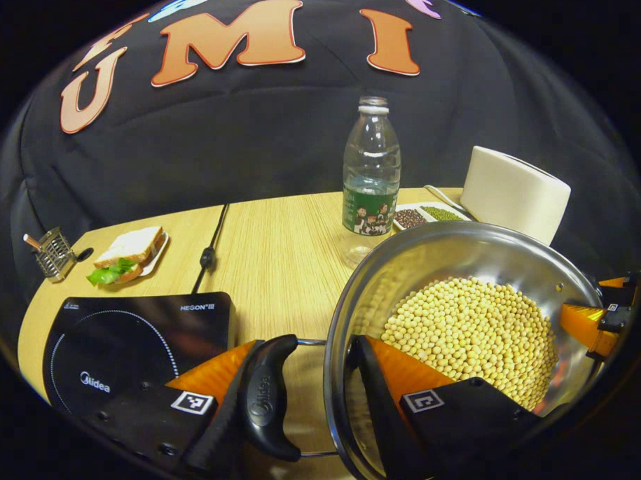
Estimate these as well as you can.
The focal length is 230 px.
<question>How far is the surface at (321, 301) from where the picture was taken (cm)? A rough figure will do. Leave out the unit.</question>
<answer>19</answer>
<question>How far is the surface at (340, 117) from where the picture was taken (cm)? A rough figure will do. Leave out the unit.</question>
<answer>34</answer>
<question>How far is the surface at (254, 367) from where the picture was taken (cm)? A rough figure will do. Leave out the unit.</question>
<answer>9</answer>
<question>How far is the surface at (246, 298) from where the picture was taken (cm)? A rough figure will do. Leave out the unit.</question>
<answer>19</answer>
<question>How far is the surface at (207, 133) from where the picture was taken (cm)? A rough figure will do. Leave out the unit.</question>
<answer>32</answer>
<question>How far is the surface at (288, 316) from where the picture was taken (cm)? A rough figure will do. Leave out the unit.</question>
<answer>17</answer>
